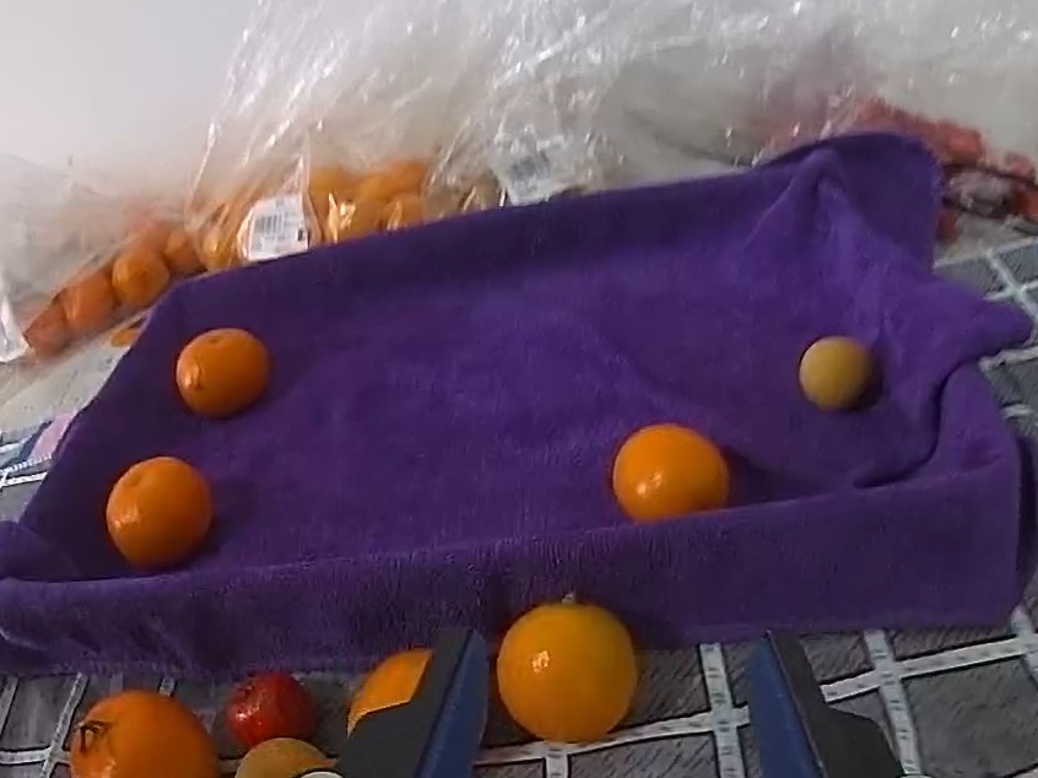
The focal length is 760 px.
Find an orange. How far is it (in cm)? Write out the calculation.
Pixel: (672, 470)
Endpoints: (612, 480), (725, 459)
Size in the image = sqrt((725 - 612)^2 + (480 - 459)^2) = 115 px
True size: about 3.1 cm
Depth = focal length * true size / size in the image = 760 * 3.1 / 115 = 20.5 cm
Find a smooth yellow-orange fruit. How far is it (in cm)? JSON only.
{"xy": [161, 503], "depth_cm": 22.5}
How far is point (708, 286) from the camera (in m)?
0.313
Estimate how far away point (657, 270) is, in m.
0.327
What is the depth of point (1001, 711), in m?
0.162
